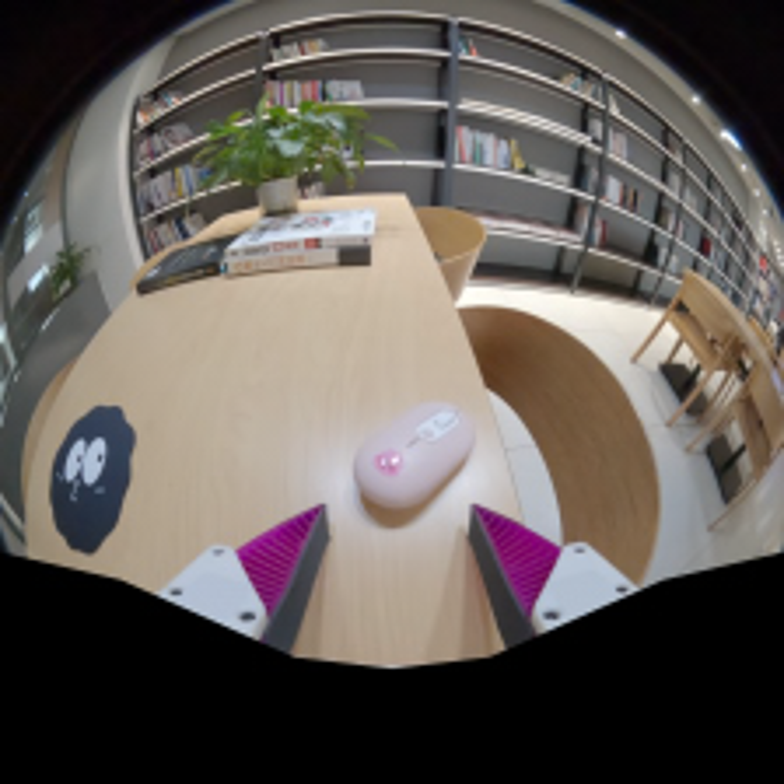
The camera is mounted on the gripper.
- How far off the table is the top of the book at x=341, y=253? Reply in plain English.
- Its top is 27 mm up.
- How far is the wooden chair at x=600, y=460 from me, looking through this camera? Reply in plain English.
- I'd say 313 mm.
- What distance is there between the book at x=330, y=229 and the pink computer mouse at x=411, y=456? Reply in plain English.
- Looks like 437 mm.
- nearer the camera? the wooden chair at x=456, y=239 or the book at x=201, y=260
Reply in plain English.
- Pretty sure it's the book.
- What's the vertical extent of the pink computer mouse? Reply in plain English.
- It's 36 mm tall.
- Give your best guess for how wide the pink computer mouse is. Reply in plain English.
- 54 mm
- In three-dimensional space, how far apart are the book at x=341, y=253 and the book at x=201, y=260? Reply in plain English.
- About 299 mm apart.
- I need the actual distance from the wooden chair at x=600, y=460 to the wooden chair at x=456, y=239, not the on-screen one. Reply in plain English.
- About 761 mm, straight-line.
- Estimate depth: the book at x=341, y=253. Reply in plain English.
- About 462 mm from the camera.
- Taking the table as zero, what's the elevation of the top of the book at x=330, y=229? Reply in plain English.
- Its top is 54 mm up.
